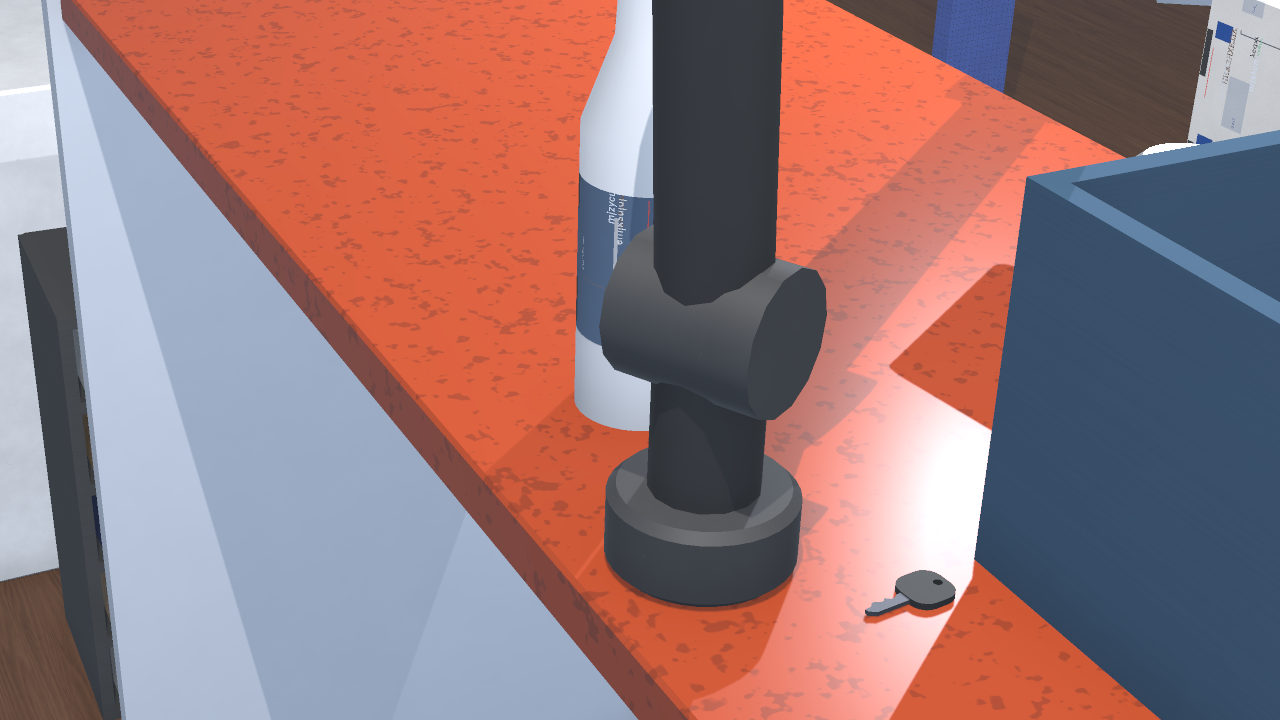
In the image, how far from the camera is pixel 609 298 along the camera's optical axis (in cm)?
73.7

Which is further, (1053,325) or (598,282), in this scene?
(598,282)

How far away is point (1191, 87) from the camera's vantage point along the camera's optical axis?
3932mm

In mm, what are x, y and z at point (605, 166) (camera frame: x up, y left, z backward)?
(83, 15, -834)

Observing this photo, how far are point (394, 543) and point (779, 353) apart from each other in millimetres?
1136

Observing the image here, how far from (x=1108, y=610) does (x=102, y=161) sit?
40.13 inches

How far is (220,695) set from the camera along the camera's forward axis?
179.7 centimetres

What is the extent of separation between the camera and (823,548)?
31.79 inches

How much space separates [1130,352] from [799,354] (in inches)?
4.91

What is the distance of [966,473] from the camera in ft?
2.838

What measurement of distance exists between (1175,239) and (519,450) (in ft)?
0.974

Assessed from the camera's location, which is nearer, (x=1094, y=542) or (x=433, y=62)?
(x=1094, y=542)

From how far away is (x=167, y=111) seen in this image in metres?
1.226

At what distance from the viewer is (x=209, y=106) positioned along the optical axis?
4.039 feet

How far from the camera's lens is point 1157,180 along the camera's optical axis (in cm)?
74.1

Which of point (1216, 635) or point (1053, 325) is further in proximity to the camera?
point (1053, 325)

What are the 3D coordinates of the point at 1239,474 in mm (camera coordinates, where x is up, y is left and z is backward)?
(-38, -200, -652)
